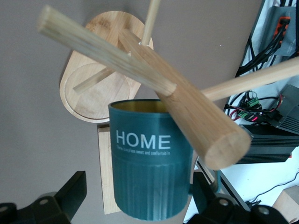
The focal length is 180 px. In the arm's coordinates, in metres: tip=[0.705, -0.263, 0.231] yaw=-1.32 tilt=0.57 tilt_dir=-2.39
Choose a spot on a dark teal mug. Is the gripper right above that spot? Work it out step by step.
Dark teal mug: pixel (150, 158)
Spot straight below the gripper: (139, 182)
Offset right in the picture ≈ 0.008 m
Offset up in the picture ≈ 0.039 m
Picture right, in the arm's axes = (cos(yaw), sin(yaw)) = (cos(-1.32), sin(-1.32)) = (0.248, -0.969)
Picture up, in the arm's axes = (-sin(yaw), cos(yaw)) = (0.969, 0.248)
Move = offset right × picture right + offset up × picture up = 0.008 × (0.248, -0.969) + 0.039 × (0.969, 0.248) = (0.040, 0.002) m
Target = tip + move = (0.705, -0.263) + (0.040, 0.002) = (0.745, -0.261) m
Distance to move = √(0.040² + 0.002²) = 0.040 m
Lined up (within 0.02 m)? 0.040 ≥ 0.02, so no
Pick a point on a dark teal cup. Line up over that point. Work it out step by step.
Dark teal cup: pixel (150, 180)
Spot straight below the gripper: (139, 182)
Offset right in the picture ≈ 0.005 m
Offset up in the picture ≈ 0.021 m
Picture right, in the arm's axes = (cos(yaw), sin(yaw)) = (cos(-1.32), sin(-1.32)) = (0.248, -0.969)
Picture up, in the arm's axes = (-sin(yaw), cos(yaw)) = (0.969, 0.248)
Move = offset right × picture right + offset up × picture up = 0.005 × (0.248, -0.969) + 0.021 × (0.969, 0.248) = (0.022, 0.000) m
Target = tip + move = (0.705, -0.263) + (0.022, 0.000) = (0.727, -0.263) m
Distance to move = √(0.022² + 0.000²) = 0.022 m
Lined up already (within 0.02 m)? 0.022 ≥ 0.02, so no
